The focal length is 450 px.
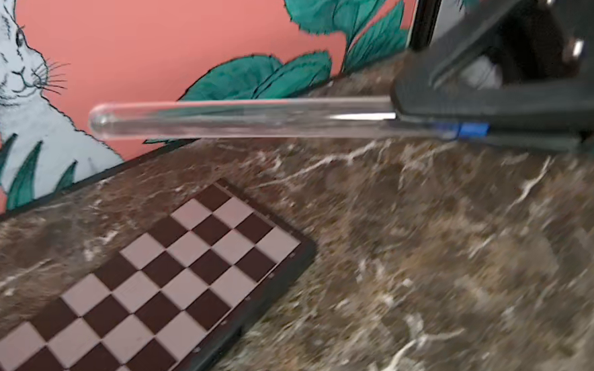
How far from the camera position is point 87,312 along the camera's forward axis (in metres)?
0.401

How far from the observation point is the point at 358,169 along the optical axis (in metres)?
0.598

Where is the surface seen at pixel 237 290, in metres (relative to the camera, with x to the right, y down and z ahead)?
(-0.057, 0.093, 0.427)

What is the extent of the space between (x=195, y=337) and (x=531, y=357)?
0.312 m

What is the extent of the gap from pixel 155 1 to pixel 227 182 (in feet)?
0.720

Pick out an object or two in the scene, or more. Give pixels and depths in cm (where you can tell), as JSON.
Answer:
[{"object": "blue stopper", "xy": [471, 131], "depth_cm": 17.9}, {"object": "chessboard", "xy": [153, 316], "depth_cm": 40.3}, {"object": "worktop", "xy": [572, 357], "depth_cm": 42.5}, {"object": "clear test tube", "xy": [243, 123]}]

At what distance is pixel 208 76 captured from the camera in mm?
638

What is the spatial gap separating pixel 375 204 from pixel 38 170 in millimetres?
410

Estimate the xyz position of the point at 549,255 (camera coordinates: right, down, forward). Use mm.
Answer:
(285, 75, 511)

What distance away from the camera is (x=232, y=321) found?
0.404 meters

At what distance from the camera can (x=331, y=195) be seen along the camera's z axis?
0.563m

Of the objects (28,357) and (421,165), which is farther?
(421,165)

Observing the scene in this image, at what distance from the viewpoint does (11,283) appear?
0.453m

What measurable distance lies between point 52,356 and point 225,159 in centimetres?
30.0

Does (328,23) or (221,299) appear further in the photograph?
(328,23)

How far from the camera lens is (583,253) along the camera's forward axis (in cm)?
51.5

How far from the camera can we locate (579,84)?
15.4cm

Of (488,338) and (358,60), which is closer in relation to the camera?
(488,338)
